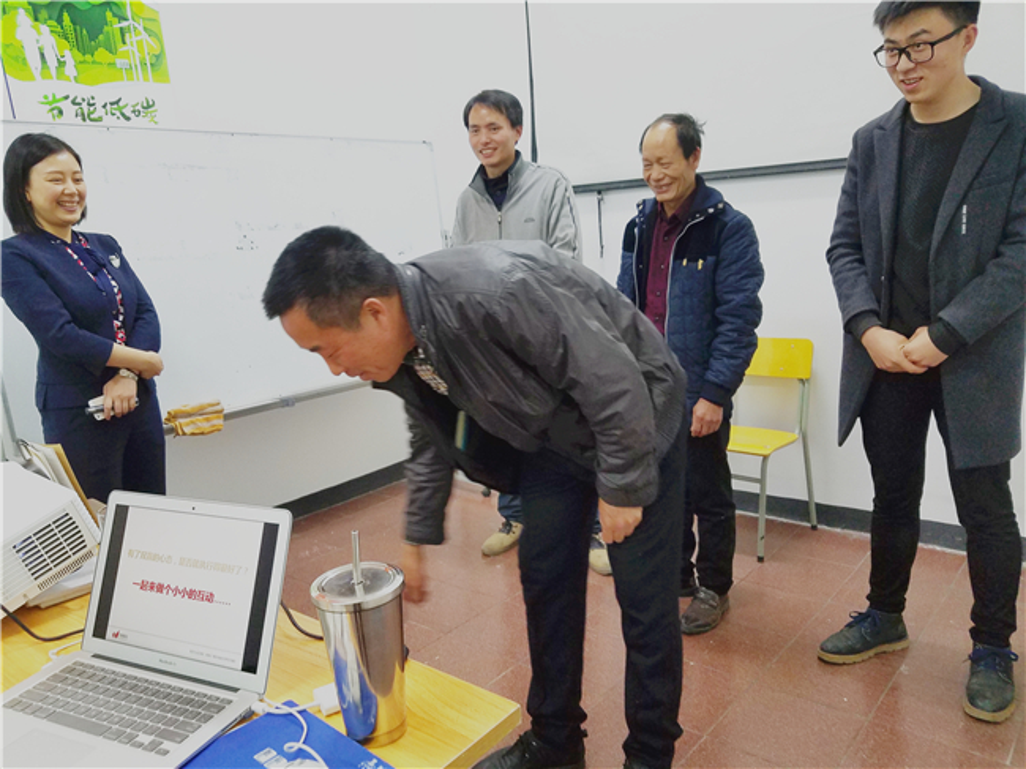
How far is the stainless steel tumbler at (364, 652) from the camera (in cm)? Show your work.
Opposite edges: (355, 531), (366, 746)
Real span ≈ 23.0 cm
Apparent span = √((366 − 355)² + (746 − 531)²) = 215 px
Focal length ≈ 770 px
Distance = focal length × real span ÷ apparent span = 770 × 23.0 ÷ 215 = 82.4 cm
